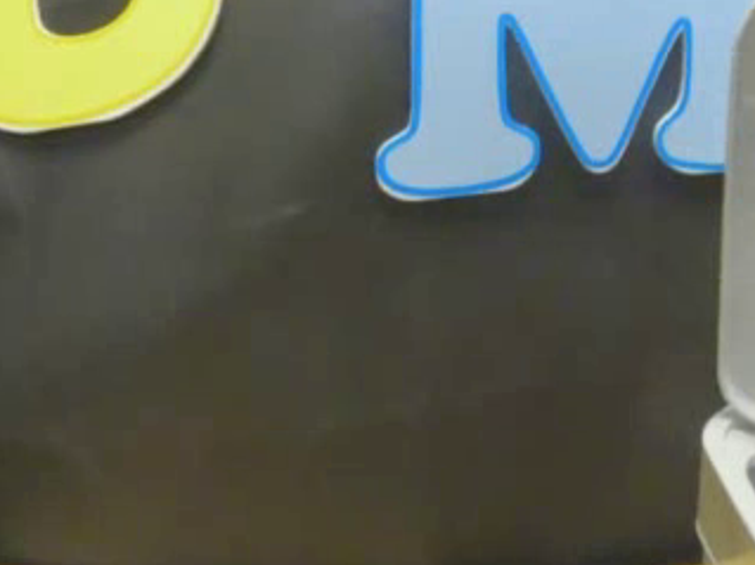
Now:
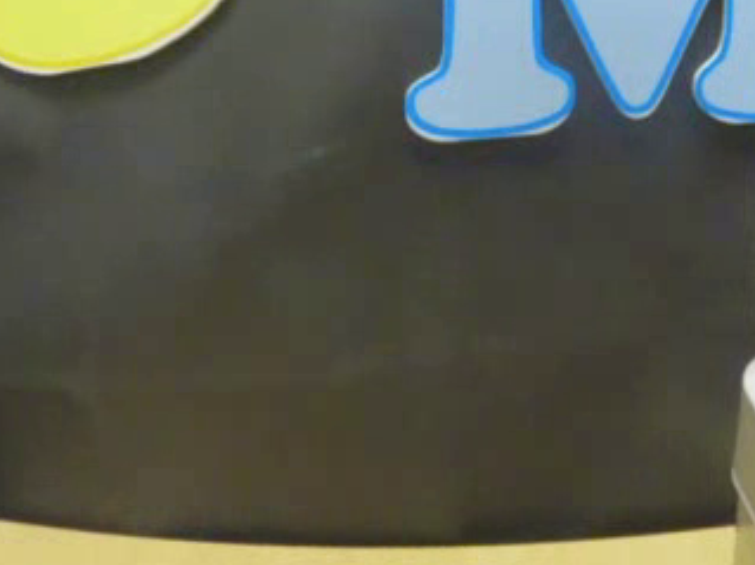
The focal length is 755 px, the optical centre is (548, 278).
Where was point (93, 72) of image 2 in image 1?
[70, 130]
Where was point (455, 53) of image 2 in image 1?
[423, 113]
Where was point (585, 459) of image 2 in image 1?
[560, 503]
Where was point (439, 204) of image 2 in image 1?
[408, 260]
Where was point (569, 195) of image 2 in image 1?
[534, 249]
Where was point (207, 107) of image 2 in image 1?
[181, 165]
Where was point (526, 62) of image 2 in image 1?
[492, 121]
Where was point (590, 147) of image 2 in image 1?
[555, 202]
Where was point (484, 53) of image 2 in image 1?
[451, 112]
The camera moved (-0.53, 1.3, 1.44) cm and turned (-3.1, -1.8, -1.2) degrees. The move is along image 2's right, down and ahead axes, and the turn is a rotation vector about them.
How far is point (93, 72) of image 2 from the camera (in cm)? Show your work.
Match in image 1: (70, 130)
Lens distortion: too large to triangulate
Depth: about 49.4 cm
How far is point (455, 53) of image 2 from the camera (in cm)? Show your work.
Match in image 1: (423, 113)
Lens distortion: too large to triangulate
Depth: about 51.7 cm
